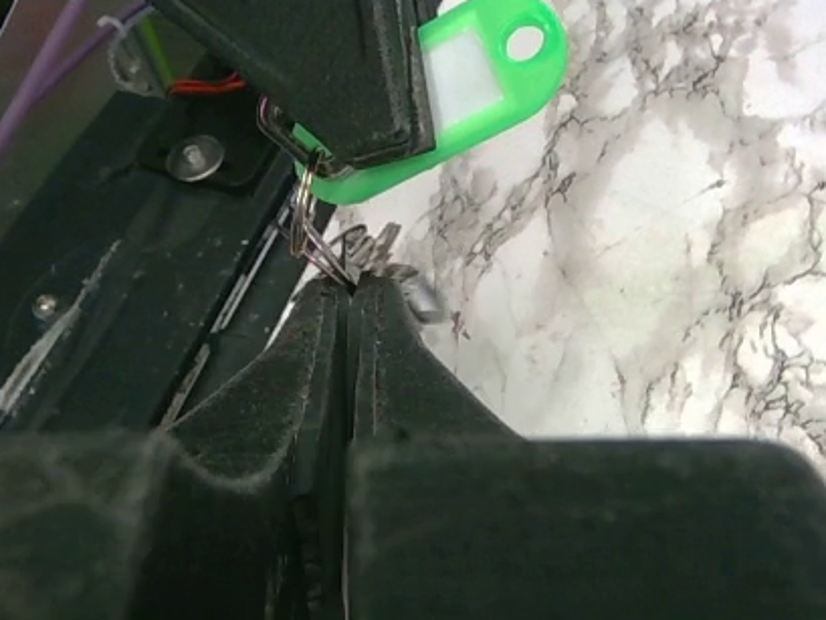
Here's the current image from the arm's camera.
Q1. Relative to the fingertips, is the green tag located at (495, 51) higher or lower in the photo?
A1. In the photo, the green tag located at (495, 51) appears higher than the fingertips.

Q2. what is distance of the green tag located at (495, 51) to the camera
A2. I'd estimate 12 cm.

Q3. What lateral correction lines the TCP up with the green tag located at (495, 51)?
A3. From here, 2 cm right.

